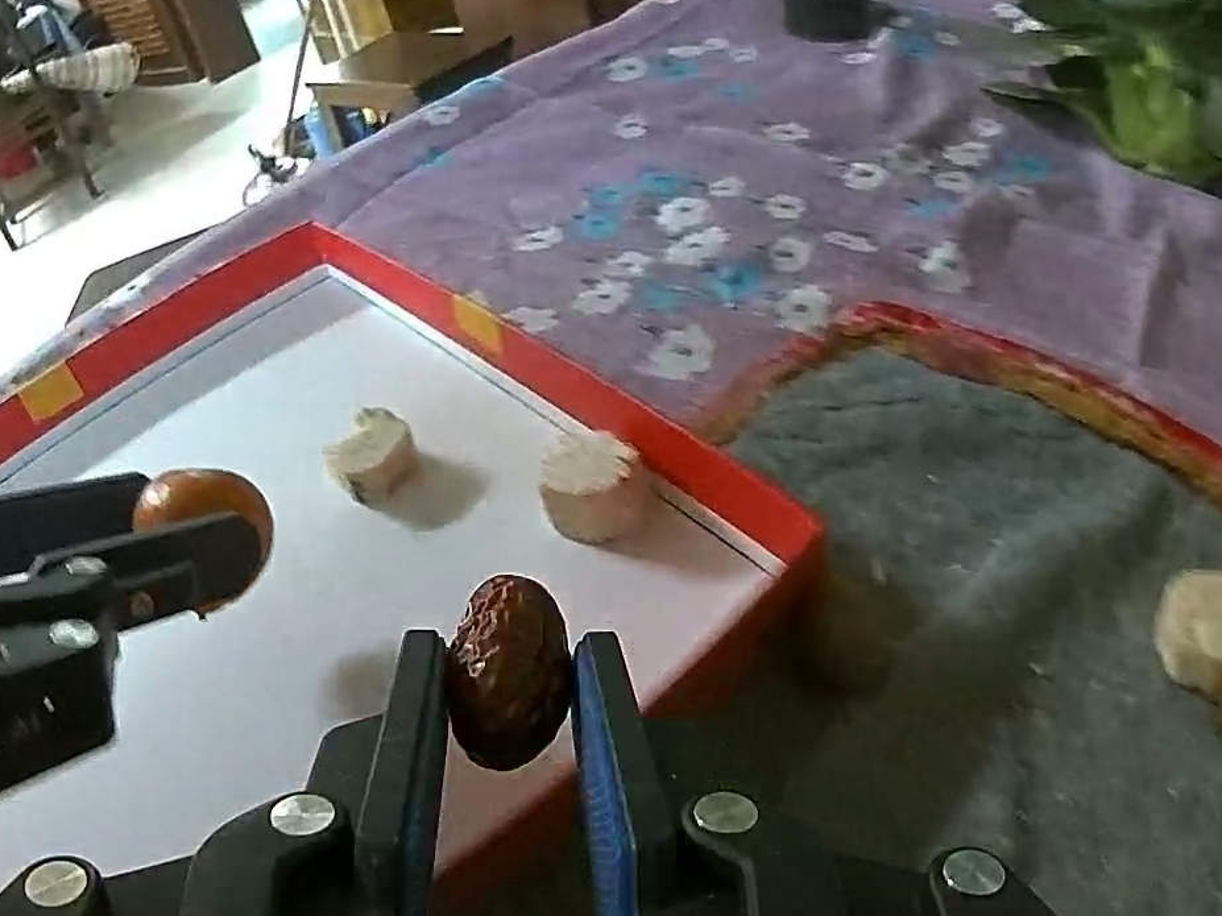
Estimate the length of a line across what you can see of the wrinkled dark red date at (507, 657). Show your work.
Physical size ≈ 3.0 cm
Edges: (507, 573), (507, 772)
Apparent size = 772 - 573 = 199 px
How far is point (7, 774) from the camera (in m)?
0.086
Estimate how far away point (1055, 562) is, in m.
0.168
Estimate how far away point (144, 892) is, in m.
0.070
